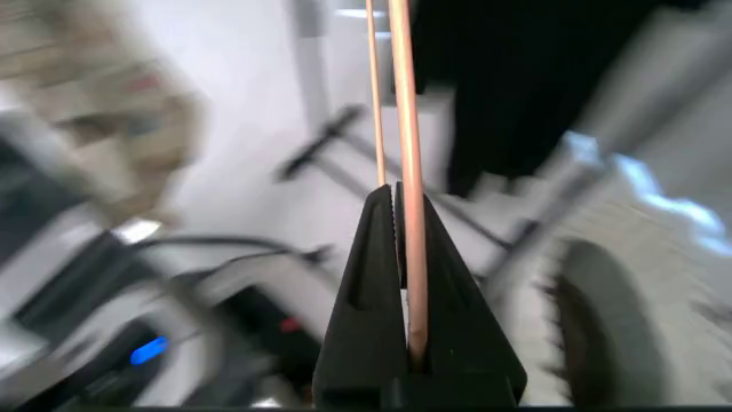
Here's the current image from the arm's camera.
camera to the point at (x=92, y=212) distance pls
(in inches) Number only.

16

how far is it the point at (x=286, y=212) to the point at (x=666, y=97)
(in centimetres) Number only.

113

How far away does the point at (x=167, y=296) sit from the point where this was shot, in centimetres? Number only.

41

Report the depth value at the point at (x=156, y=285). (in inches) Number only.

16

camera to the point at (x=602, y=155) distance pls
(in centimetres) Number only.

124

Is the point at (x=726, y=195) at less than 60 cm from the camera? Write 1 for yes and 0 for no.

0

